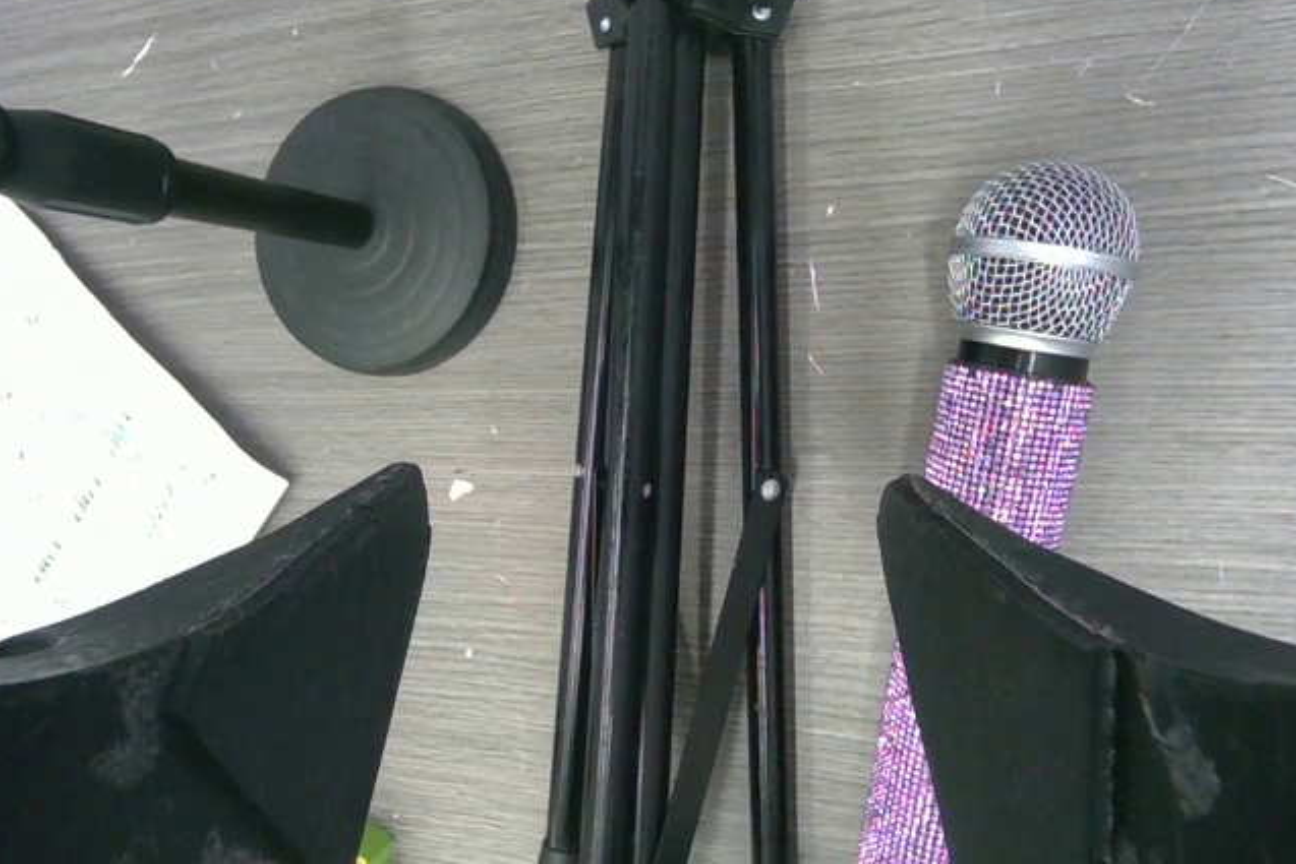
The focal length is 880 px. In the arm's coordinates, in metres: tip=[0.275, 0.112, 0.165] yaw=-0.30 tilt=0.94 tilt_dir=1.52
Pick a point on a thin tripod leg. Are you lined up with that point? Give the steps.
Thin tripod leg: at (753, 51)
Where the gripper would land if lowered straight down: (804, 451)
Gap right in the image ~ -0.011 m
Gap up in the image ~ 0.126 m
Image right, in the arm's axes = (cos(yaw), sin(yaw)) = (cos(-0.30), sin(-0.30)) = (0.955, -0.296)
Image up, in the arm's axes = (-sin(yaw), cos(yaw)) = (0.296, 0.955)
Move = gap right * image right + gap up * image up = -0.011 * (0.955, -0.296) + 0.126 * (0.296, 0.955) = (0.027, 0.124) m
Goal = tip + move = (0.275, 0.112) + (0.027, 0.124) = (0.302, 0.236) m
Length of the move = sqrt(0.027**2 + 0.124**2) = 0.127 m
Lined up (within 0.02 m)? 0.127 >= 0.02, so no
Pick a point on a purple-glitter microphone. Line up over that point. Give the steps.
Purple-glitter microphone: at (1048, 234)
Where the gripper would land if lowered straight down: (804, 451)
Gap right in the image ~ 0.071 m
Gap up in the image ~ 0.058 m
Image right, in the arm's axes = (cos(yaw), sin(yaw)) = (cos(-0.30), sin(-0.30)) = (0.955, -0.296)
Image up, in the arm's axes = (-sin(yaw), cos(yaw)) = (0.296, 0.955)
Move = gap right * image right + gap up * image up = 0.071 * (0.955, -0.296) + 0.058 * (0.296, 0.955) = (0.085, 0.034) m
Goal = tip + move = (0.275, 0.112) + (0.085, 0.034) = (0.360, 0.146) m
Length of the move = sqrt(0.085**2 + 0.034**2) = 0.092 m
Lined up before moving (within 0.02 m)? 0.092 >= 0.02, so no
